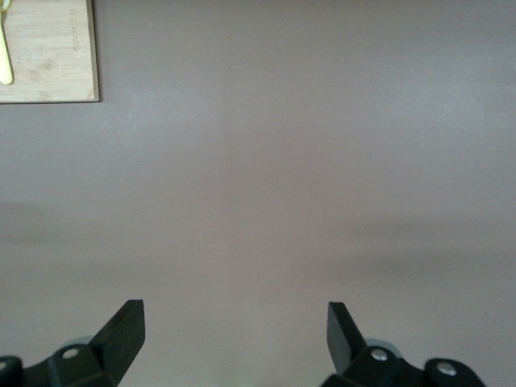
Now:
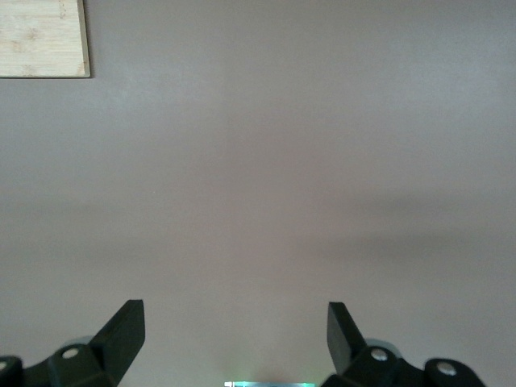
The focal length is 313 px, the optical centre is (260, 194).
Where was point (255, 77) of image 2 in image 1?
[251, 99]
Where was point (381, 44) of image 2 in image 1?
[367, 67]
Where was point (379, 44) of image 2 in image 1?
[365, 67]
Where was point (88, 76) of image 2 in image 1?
[97, 100]
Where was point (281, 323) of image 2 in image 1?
[281, 335]
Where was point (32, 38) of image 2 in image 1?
[48, 67]
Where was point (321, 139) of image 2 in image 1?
[314, 154]
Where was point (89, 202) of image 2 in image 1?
[96, 218]
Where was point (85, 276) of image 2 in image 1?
[90, 290]
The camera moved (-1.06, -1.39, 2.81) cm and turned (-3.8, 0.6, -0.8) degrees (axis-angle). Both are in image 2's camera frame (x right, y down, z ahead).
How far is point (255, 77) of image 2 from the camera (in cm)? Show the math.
In image 1: (251, 99)
Lens distortion: small
With the camera's turn undone = (251, 99) rotated by (3.8, -0.6, 0.8) degrees = (249, 76)
Shift in x = 249 - 255 = -6 px, too small to triangulate
Depth ≈ 52.3 cm
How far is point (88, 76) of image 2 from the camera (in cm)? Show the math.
In image 1: (97, 100)
Lens distortion: small
With the camera's turn undone = (97, 100) rotated by (3.8, -0.6, 0.8) degrees = (91, 74)
Shift in x = 91 - 88 = 3 px, too small to triangulate
Depth ≈ 53.0 cm
